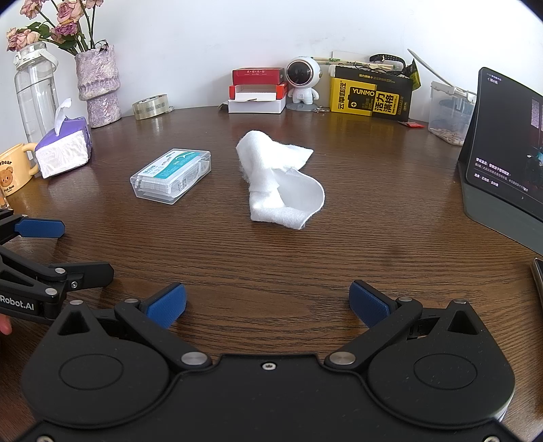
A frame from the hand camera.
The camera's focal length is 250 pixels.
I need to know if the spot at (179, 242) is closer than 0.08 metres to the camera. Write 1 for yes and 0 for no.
0
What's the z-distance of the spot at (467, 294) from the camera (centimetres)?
Roughly 14.8 centimetres.
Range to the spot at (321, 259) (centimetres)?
Roughly 18.8 centimetres.
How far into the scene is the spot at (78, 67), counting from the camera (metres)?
Roughly 0.465 metres.
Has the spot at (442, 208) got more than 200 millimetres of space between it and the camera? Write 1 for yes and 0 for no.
1
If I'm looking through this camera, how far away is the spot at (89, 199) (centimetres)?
Roughly 26.7 centimetres.
